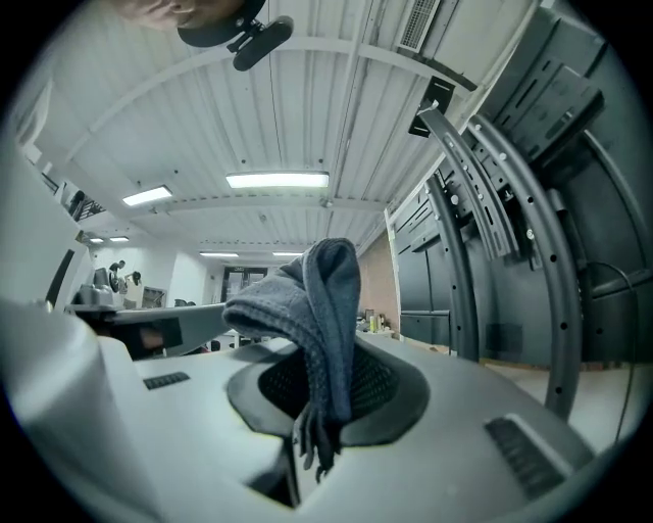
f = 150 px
Question: Looking at this photo, what's the depth of the grey cloth @ x=318, y=301 in metres?
Answer: 0.08

Question: How far does the camera sit from the surface at x=348, y=308 in metres?
Answer: 0.09

Question: Depth of the surface at x=372, y=251 from the viewer in metres?
Answer: 3.40

Question: How much more distant than the surface at x=249, y=127 is the surface at x=302, y=223 in metres?
Answer: 1.96

Question: Find out if the surface at x=301, y=226 is farther than 2 m from the camera
Answer: Yes.

Question: please estimate depth for the surface at x=360, y=184
Give it in metres.
Answer: 2.22

Question: What's the 3D distance the grey cloth @ x=318, y=301 to the surface at x=348, y=308 in metres?
Answer: 0.02

